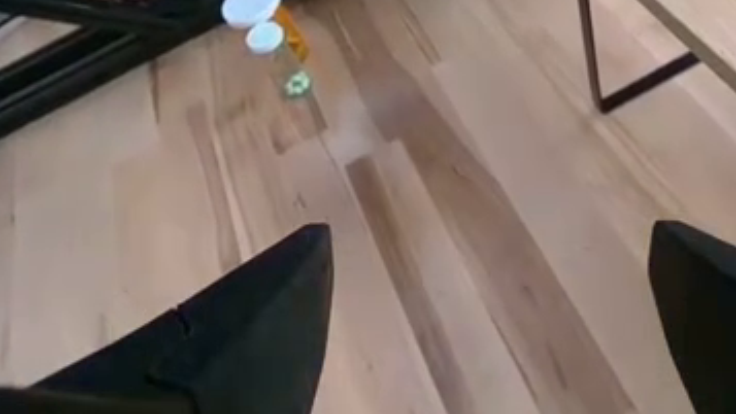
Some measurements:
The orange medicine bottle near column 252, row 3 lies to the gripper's left.
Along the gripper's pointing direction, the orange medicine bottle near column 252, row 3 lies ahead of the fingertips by 15.9 in.
